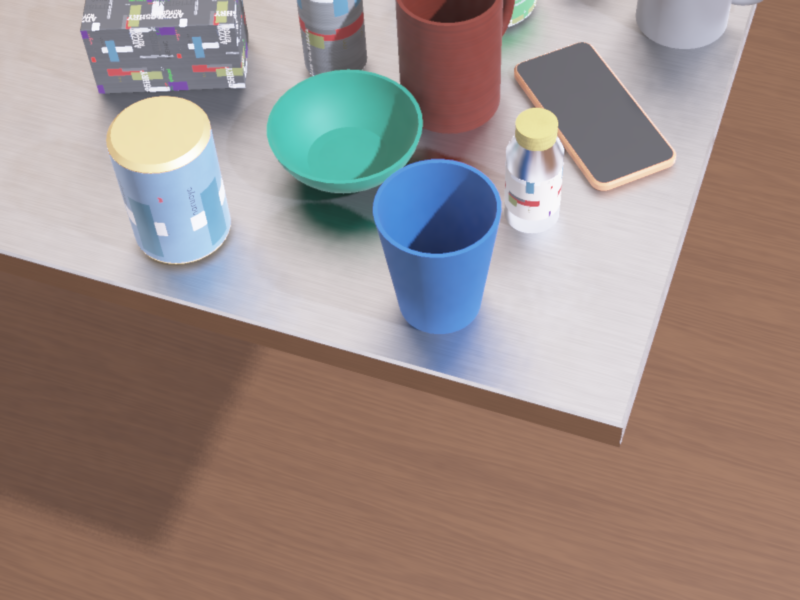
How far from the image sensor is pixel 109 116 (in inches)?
44.37

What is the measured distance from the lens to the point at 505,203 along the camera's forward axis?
1.03 metres

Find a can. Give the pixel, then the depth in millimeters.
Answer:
[169, 178], 951 millimeters

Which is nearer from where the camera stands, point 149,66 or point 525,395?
point 525,395

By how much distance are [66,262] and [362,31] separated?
30.3 cm

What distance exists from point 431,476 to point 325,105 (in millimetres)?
676

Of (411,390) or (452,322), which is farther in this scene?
(411,390)

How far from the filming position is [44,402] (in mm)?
1742

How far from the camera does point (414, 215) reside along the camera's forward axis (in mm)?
970

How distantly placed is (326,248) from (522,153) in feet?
0.55

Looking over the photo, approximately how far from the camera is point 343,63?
1.12 meters

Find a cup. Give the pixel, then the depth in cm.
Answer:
(438, 225), 98.3 cm

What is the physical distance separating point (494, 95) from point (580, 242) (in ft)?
0.49

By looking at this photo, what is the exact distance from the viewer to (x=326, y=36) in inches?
43.10

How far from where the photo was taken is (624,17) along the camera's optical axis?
117.3 cm

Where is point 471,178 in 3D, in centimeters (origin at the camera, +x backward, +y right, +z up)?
(-94.0, 4.9, 8.4)

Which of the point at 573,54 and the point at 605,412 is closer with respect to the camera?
the point at 605,412

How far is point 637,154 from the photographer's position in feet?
3.50

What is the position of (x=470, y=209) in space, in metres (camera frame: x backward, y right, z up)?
(-0.960, 0.050, 0.064)
